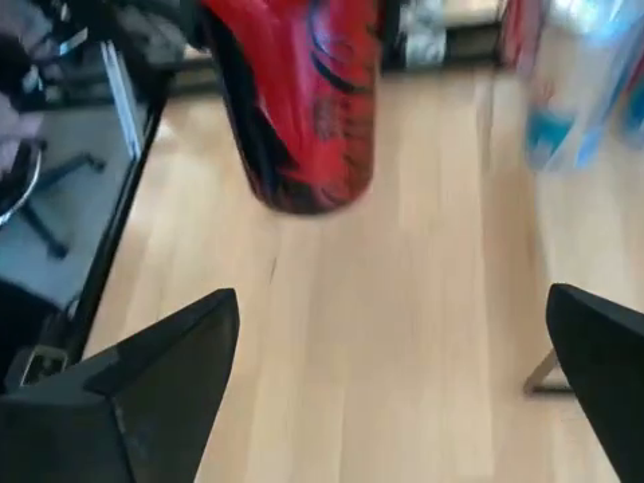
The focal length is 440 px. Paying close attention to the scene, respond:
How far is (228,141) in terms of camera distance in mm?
630

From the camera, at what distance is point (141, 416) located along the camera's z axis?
0.228 ft

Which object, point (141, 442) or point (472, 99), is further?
point (472, 99)

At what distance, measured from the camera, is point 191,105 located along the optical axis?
68.7 centimetres

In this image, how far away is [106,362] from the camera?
71mm

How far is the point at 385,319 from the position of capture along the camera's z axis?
452 mm

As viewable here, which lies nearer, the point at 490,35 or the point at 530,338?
the point at 530,338

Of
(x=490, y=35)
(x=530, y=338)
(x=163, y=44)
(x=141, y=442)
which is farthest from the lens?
(x=163, y=44)

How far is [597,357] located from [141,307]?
1.768ft

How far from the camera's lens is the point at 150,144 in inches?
26.47

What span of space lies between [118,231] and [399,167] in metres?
0.384

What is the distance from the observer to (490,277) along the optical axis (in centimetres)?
44.1

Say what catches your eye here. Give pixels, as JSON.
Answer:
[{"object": "blue can", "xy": [578, 81]}, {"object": "held can", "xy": [305, 109]}]

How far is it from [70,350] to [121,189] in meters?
0.229

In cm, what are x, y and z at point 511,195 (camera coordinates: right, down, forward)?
(21.2, -5.2, 47.3)

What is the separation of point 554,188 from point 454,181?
124 millimetres

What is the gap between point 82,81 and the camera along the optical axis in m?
0.756

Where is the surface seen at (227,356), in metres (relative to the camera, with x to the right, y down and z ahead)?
(-0.021, 0.026, 0.101)
